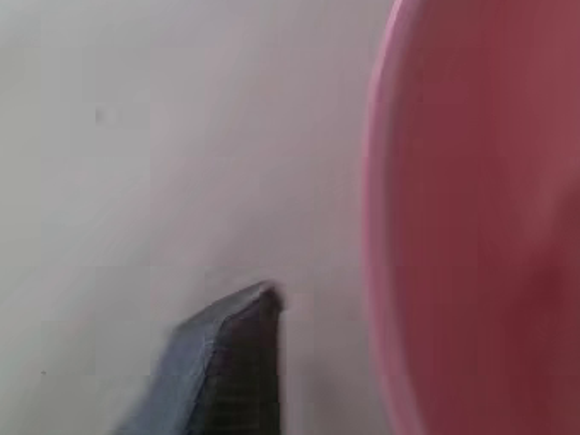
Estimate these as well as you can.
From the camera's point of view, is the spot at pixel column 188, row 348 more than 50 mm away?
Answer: yes
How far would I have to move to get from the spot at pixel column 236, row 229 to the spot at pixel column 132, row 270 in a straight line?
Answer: 20 mm
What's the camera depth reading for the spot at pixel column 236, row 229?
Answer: 126 mm
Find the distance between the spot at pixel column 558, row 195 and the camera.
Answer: 99 mm
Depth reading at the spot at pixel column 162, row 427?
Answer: 70 mm
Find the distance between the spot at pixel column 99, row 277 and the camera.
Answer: 126 mm
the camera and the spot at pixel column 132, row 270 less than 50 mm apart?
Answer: no
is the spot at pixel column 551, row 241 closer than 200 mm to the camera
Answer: yes
